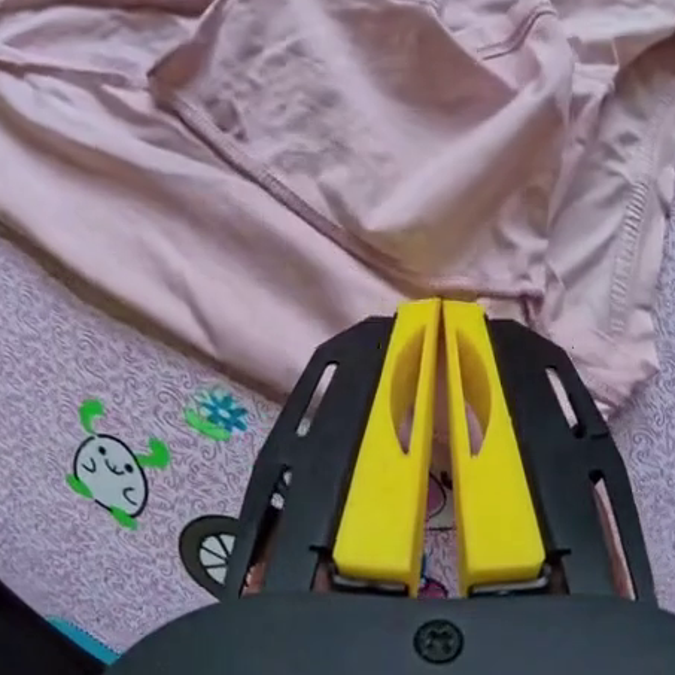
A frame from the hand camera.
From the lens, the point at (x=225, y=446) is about 0.180 meters away.
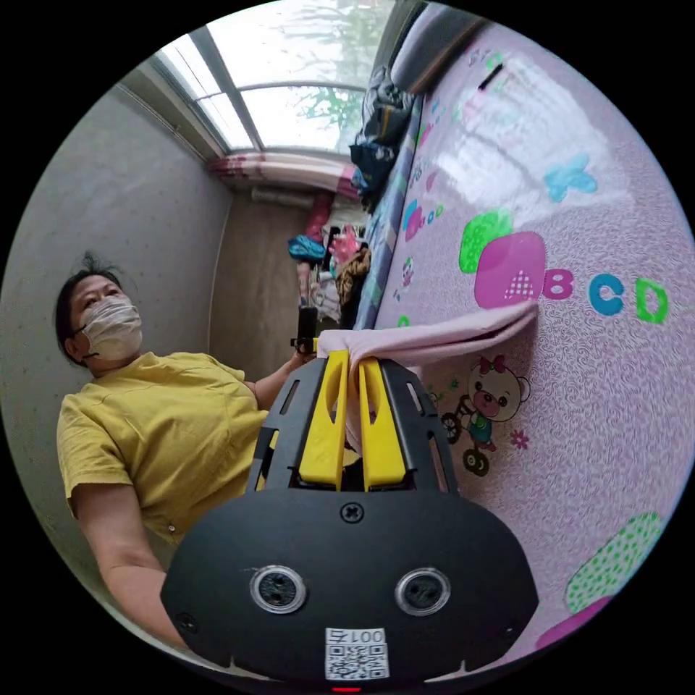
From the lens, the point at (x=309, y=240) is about 2.394 meters away.
